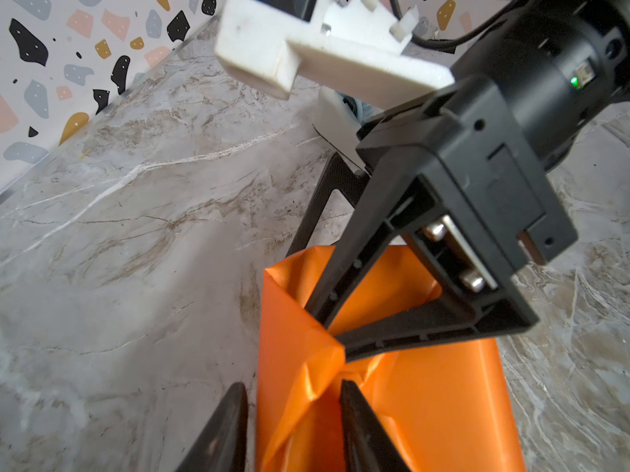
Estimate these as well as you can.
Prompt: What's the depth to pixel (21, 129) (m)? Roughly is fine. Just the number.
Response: 0.32

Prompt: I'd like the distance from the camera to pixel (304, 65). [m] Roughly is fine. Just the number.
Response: 0.11

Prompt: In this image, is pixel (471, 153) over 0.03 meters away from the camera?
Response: Yep.

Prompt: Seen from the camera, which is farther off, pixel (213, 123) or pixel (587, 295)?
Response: pixel (213, 123)

